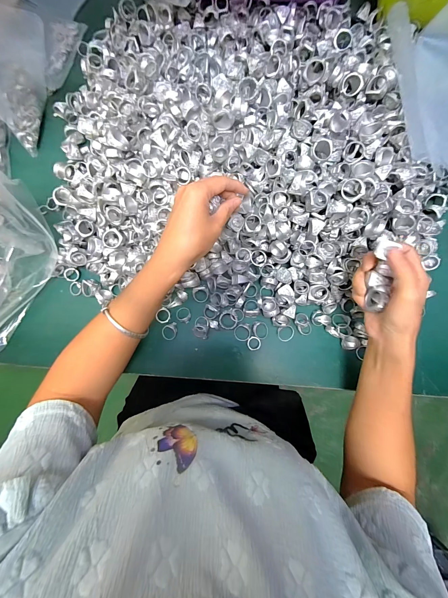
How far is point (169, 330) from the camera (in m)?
0.390
